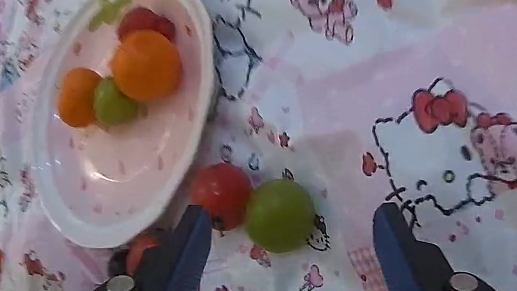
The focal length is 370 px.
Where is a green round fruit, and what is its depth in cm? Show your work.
Location: (278, 221)
Opposite edges: (274, 252), (286, 179)
Apparent size = √((286 - 274)² + (252 - 179)²) = 74 px
True size ≈ 3.3 cm
Depth = focal length × true size / apparent size = 370 × 3.3 / 74 = 16.5 cm
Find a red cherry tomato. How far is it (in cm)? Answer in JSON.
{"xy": [221, 189], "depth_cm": 16.7}
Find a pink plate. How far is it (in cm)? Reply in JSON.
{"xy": [104, 186], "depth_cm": 24.2}
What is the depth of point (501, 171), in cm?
12.2
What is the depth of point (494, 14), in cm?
13.7
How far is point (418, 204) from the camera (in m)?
0.135
